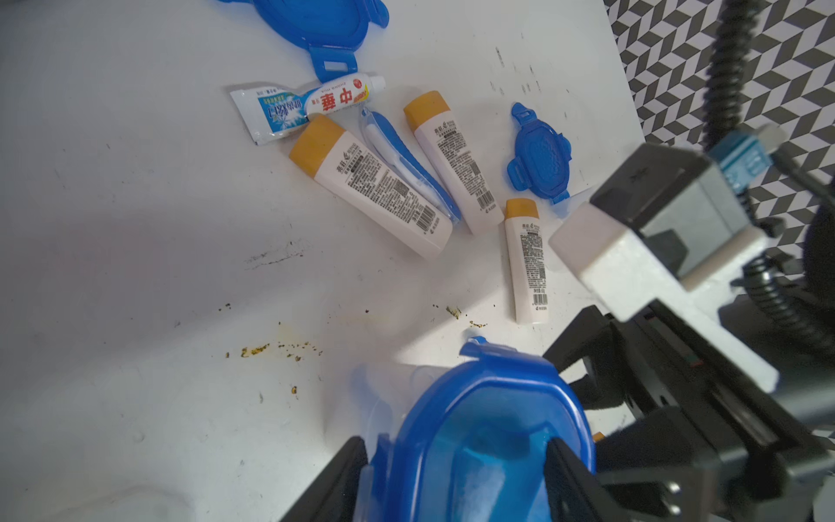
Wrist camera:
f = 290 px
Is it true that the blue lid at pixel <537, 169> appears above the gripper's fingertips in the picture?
yep

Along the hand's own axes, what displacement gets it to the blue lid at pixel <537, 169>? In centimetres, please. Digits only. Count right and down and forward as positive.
[10.7, -4.3, 28.8]

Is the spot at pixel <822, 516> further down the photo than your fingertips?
yep

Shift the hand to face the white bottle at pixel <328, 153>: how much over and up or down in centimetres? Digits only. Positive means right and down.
[-7.7, -7.1]

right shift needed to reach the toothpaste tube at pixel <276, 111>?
nope

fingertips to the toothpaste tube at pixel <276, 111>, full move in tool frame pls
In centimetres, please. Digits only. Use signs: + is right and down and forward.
[-11.3, -9.4, 16.2]

